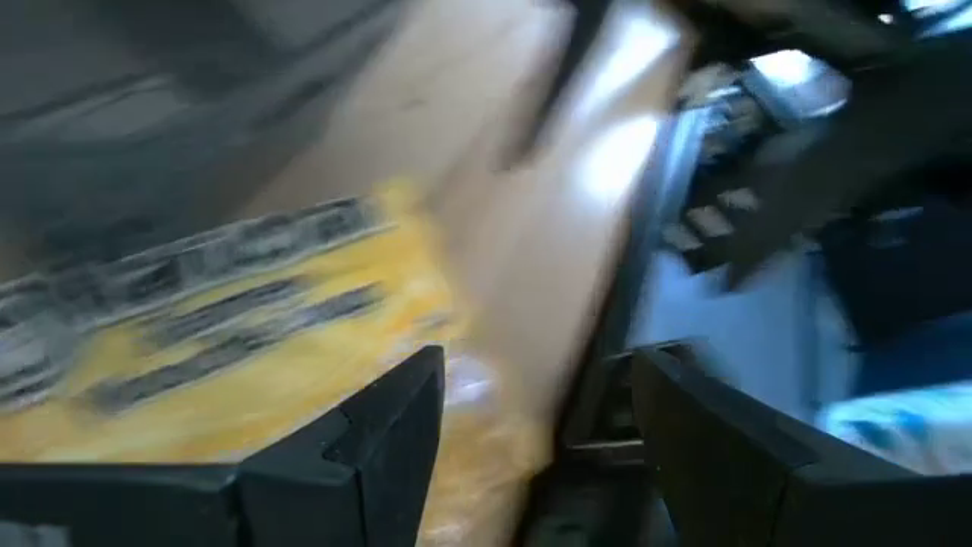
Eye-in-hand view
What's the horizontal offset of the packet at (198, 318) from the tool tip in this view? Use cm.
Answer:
left 9.4cm
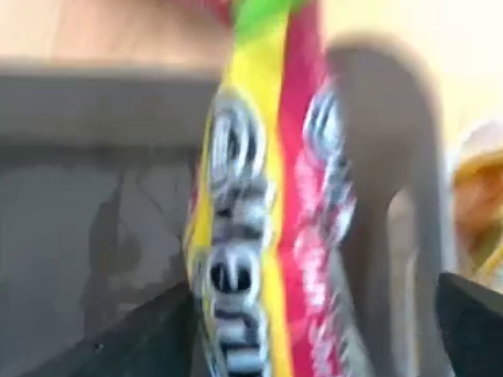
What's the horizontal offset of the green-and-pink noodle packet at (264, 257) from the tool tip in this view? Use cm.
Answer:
left 1.2cm
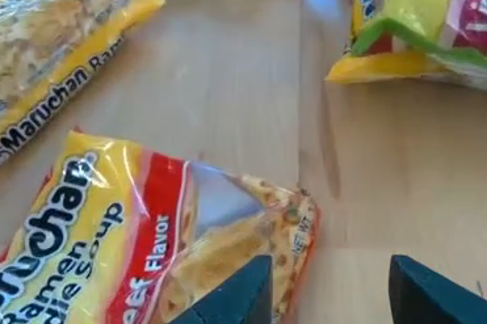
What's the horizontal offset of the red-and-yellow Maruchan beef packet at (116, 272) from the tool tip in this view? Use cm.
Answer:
left 7.2cm
